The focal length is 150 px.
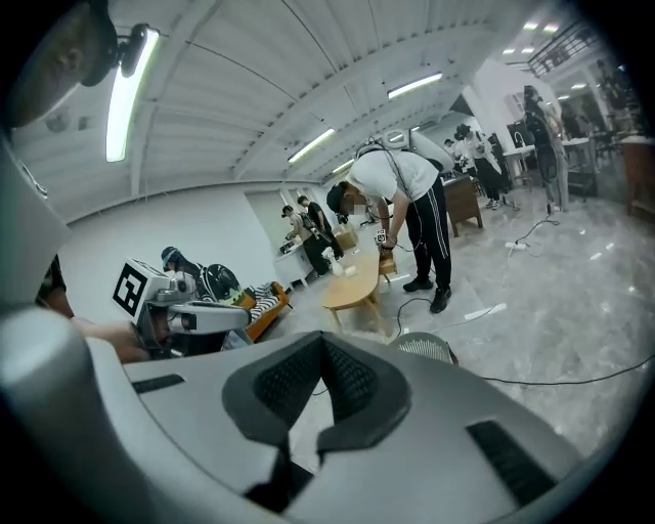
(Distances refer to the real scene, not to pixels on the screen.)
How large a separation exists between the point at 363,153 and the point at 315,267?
104.89 inches

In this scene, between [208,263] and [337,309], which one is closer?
[337,309]

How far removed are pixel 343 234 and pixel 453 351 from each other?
12.027ft

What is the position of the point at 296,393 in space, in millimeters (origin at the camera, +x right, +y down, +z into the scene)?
(-17, 82, 76)

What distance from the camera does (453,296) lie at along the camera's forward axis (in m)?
1.063

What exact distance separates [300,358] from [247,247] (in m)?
3.197

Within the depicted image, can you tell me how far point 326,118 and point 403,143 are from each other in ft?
9.252

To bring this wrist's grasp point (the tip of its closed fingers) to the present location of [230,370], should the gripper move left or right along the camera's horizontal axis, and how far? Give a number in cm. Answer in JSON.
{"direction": "left", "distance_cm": 3.2}

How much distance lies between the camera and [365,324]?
1.386 metres

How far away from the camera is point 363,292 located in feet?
3.520

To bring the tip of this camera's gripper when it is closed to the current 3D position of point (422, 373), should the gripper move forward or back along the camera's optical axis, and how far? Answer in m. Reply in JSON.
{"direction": "back", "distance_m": 0.056}

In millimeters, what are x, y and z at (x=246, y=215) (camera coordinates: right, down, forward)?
(-1661, -910, 3047)

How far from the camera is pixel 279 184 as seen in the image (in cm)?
422.7

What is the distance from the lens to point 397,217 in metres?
0.993

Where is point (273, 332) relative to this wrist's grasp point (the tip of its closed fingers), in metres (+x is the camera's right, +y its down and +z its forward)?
(-0.743, 1.053, 2.019)

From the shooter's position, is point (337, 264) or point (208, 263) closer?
point (337, 264)

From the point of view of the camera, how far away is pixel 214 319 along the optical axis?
15.9 cm

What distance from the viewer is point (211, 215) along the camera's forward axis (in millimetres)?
2400

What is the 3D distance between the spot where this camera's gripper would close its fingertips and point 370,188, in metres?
1.084

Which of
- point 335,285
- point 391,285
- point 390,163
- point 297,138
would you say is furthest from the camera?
point 297,138

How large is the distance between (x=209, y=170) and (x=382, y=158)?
309.4 centimetres

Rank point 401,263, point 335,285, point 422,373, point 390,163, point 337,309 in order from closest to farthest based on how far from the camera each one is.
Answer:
point 422,373
point 390,163
point 337,309
point 335,285
point 401,263

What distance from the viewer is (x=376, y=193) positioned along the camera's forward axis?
1.022 meters

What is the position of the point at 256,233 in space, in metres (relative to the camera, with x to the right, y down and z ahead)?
(-1.450, -0.520, 3.150)

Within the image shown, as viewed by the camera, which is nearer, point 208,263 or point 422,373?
point 422,373

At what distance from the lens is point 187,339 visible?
0.477ft

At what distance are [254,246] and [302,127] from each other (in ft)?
8.644
